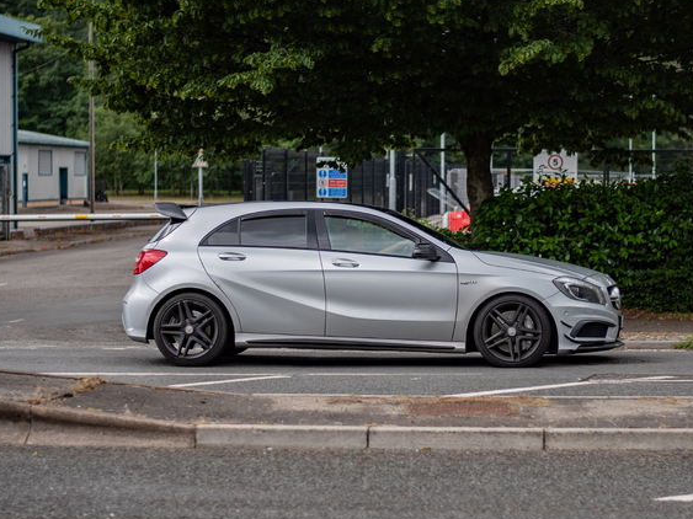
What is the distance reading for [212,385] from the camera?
7.74 m

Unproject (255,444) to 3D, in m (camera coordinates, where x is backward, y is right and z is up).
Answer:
(-5.83, -0.56, -1.14)

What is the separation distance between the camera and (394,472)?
5321 millimetres

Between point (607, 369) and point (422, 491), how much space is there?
4.31m

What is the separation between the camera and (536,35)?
11945mm

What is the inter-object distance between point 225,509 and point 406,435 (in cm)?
146

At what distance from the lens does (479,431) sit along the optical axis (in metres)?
5.80

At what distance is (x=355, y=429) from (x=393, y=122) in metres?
7.95

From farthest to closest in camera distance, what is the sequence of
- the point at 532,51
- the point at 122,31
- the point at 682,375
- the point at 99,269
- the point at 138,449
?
the point at 99,269 → the point at 122,31 → the point at 532,51 → the point at 682,375 → the point at 138,449

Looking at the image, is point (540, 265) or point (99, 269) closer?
point (540, 265)

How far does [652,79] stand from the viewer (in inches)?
477

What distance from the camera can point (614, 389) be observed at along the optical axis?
24.6 feet

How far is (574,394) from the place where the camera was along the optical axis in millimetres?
7285

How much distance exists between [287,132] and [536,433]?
8.07m

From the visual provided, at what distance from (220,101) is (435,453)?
816 cm

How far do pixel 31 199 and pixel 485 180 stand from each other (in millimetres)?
43643

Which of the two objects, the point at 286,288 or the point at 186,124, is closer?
the point at 286,288

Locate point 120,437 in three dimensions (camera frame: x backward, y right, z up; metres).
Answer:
(-5.95, -1.43, -1.12)

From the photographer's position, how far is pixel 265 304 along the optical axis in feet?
28.7

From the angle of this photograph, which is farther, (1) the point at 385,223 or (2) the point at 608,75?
(2) the point at 608,75

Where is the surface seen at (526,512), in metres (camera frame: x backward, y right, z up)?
(-4.68, 0.89, -1.26)

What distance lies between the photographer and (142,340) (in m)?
8.97

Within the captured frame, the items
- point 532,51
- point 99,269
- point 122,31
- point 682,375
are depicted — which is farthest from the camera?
point 99,269
